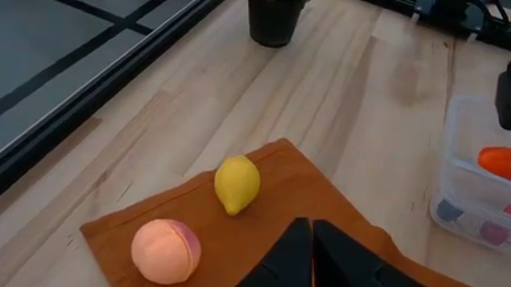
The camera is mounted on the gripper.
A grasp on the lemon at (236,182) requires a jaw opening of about 48 millimetres.
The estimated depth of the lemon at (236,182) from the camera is 329 millimetres.
